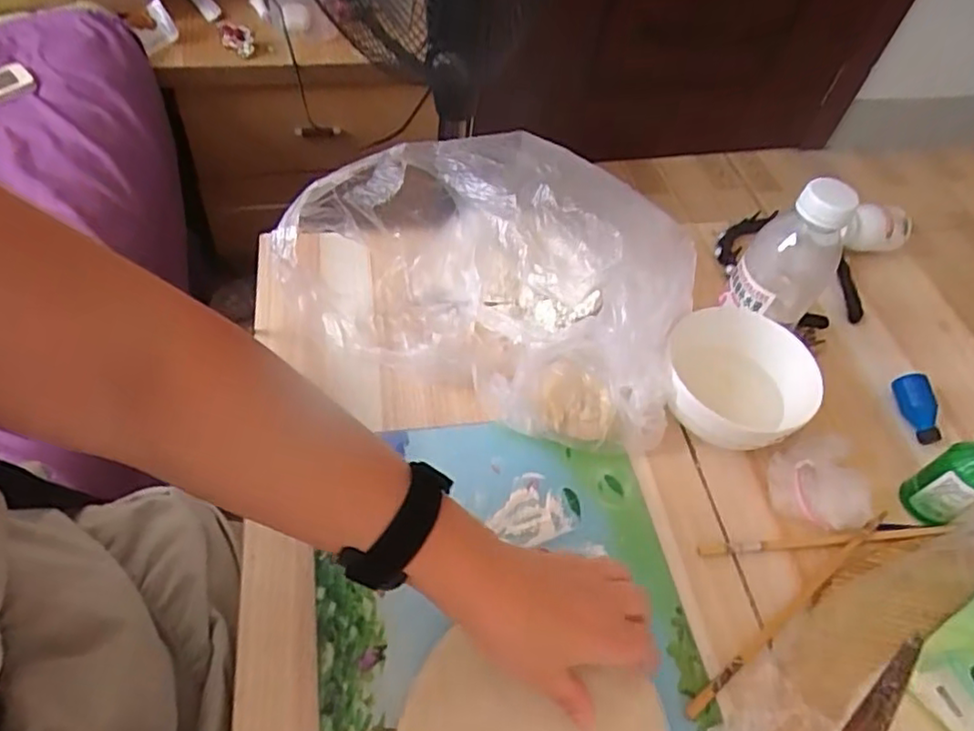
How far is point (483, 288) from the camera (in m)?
0.479
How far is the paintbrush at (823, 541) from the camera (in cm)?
49.8
